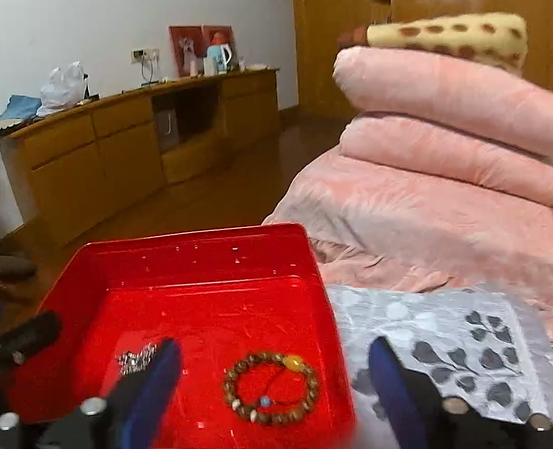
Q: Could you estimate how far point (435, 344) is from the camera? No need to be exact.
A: Approximately 25 cm.
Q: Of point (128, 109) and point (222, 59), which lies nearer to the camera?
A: Point (128, 109) is in front.
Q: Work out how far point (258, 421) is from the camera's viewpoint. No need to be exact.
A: Roughly 20 cm from the viewpoint.
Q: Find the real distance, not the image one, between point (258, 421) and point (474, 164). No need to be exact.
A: It's about 73 cm.
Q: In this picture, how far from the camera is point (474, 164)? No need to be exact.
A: Somewhere near 66 cm.
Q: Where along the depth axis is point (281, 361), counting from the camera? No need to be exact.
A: Roughly 24 cm.
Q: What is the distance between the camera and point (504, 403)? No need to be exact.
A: Looks like 18 cm.
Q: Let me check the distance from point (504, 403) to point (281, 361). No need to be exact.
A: Estimated: 20 cm.
